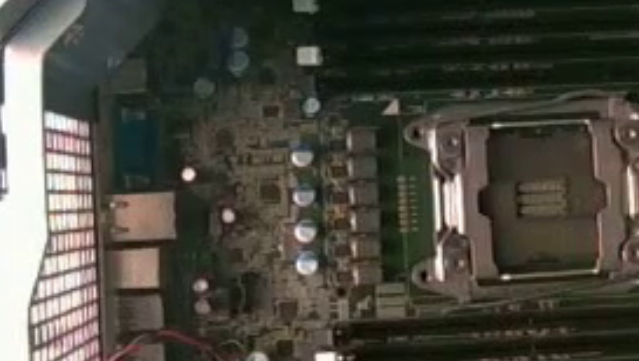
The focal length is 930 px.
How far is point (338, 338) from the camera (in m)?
0.346
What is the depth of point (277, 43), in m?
0.361
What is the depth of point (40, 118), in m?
0.225
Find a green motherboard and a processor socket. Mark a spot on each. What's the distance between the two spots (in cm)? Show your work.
Green motherboard: at (495, 209), depth ≈ 35.9 cm
Processor socket: at (541, 181), depth ≈ 36.0 cm
Gap across the image ≈ 2.1 cm
Depth gap = 36.0 - 35.9 = 0.1 cm
Distance = sqrt(gap across the image^2 + depth gap^2) = sqrt(2.1^2 + 0.1^2) = 2.1 cm
